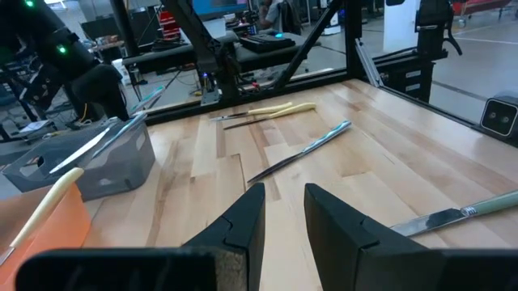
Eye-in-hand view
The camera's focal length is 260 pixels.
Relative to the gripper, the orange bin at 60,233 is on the left.
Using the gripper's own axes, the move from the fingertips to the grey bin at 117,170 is 9 inches left, 5 inches down and 11 inches forward.
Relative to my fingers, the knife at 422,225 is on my right.
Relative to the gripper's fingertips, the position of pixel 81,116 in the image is higher.
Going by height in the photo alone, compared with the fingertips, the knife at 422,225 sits lower.
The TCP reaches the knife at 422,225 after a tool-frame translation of 6 inches right, 4 inches down and 5 inches forward.
